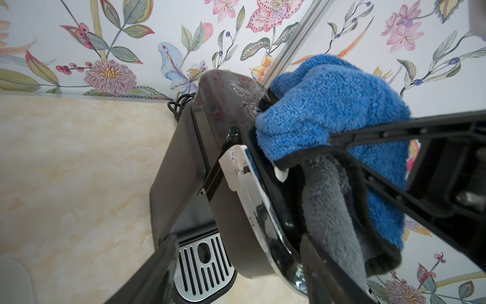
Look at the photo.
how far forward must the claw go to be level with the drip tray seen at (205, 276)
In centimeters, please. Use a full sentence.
Only counting the approach direction, the drip tray seen at (205, 276) is forward of the fingertip plane by 8.4 cm.
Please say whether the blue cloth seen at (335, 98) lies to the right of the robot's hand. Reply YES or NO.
YES
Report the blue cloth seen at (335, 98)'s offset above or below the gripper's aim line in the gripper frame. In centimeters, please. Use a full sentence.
The TCP, moving up or down in the end effector's frame to center on the blue cloth seen at (335, 98), needs to go 6.8 cm up.
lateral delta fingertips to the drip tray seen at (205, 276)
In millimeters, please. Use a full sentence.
The left/right gap between the gripper fingers and the drip tray seen at (205, 276) measures 53 mm left.
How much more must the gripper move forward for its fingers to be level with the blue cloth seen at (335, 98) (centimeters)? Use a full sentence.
The axial distance from the jaws to the blue cloth seen at (335, 98) is 3.7 cm.
